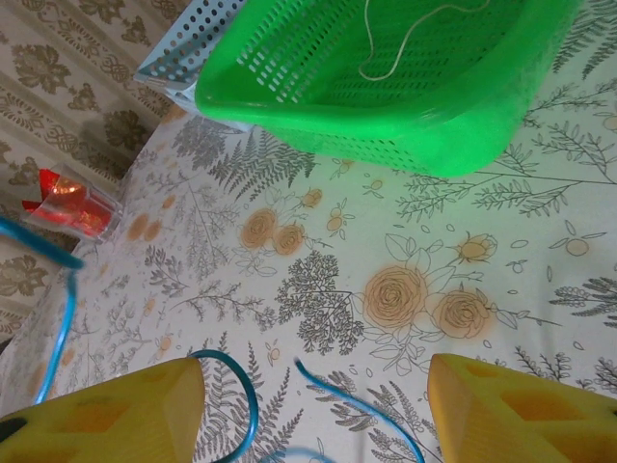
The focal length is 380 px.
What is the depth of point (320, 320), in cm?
24.9
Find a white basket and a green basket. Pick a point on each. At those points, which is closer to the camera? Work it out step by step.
White basket: at (170, 69), depth: about 51.9 cm
Green basket: at (281, 72), depth: about 35.0 cm
Depths: 35.0 < 51.9
Closer to the camera: green basket
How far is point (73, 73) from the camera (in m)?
0.567
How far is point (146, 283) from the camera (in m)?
0.392
